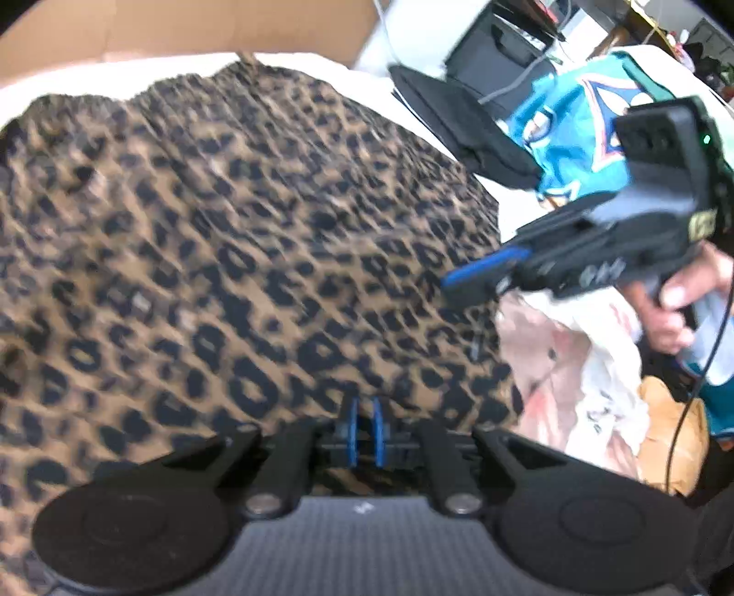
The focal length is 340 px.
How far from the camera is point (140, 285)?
159 mm

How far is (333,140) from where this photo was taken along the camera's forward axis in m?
0.312

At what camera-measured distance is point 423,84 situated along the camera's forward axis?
462mm

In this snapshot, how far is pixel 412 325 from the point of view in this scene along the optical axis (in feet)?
0.773

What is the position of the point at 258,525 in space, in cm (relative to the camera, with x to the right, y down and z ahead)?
(-1.9, 3.6, 5.0)

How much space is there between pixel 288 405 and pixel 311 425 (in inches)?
2.93

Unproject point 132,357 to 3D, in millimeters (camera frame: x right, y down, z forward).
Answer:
(-117, 18, 140)

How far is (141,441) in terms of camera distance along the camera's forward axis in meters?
0.123

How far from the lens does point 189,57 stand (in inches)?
12.22

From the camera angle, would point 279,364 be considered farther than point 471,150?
No

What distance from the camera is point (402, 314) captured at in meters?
0.235

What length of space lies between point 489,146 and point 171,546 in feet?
1.777

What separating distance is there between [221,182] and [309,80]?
203 millimetres

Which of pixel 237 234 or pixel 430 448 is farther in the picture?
pixel 237 234

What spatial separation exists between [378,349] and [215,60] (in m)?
0.448

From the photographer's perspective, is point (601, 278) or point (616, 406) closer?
point (601, 278)

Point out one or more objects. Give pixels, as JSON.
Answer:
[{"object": "white bed", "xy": [69, 82]}, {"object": "cardboard", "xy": [183, 27]}]

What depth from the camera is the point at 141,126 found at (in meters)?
0.177
